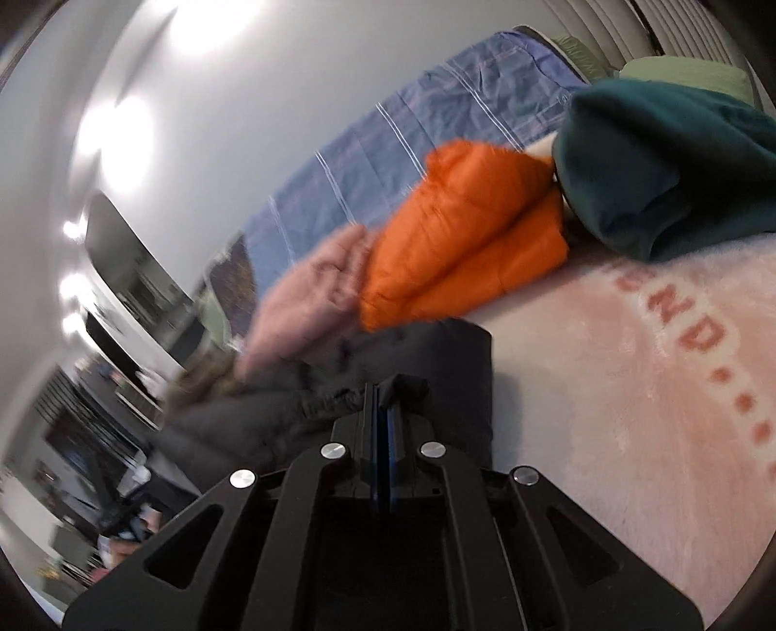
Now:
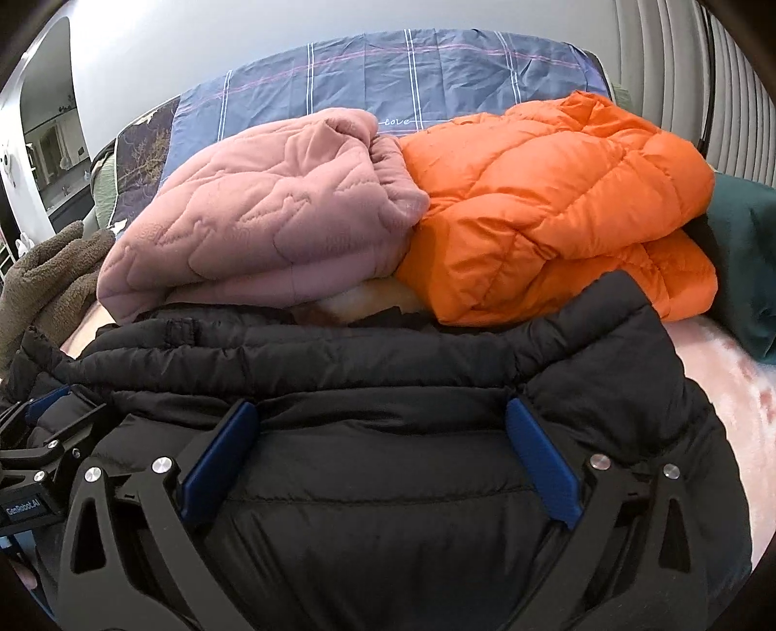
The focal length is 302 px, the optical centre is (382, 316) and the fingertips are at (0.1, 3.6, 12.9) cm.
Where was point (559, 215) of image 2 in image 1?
[393, 279]
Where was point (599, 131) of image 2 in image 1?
[442, 178]
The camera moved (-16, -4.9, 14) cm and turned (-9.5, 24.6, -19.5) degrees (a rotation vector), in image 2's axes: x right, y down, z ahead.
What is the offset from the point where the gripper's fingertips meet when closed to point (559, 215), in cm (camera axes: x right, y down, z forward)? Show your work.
Match in image 1: (393, 279)
Lens distortion: too large to triangulate
Depth ≈ 11.0 cm
Right of the camera ≈ 7.7 cm
Down from the camera ≈ -4.4 cm
From the fingertips = (right, down, depth) - fingertips = (7.7, -4.4, 11.0) - (0.1, 3.6, 12.9) = (7.6, -8.0, -1.9) cm
Between the fingers? no
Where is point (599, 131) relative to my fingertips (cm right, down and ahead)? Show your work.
Match in image 1: (442, 178)
Lens distortion: too large to triangulate
Depth ≈ 13.6 cm
Right of the camera ≈ 14.9 cm
Down from the camera ≈ -12.7 cm
From the fingertips = (right, down, depth) - fingertips = (14.9, -12.7, 13.6) - (0.1, 3.6, 12.9) = (14.8, -16.3, 0.7) cm
Between the fingers? no
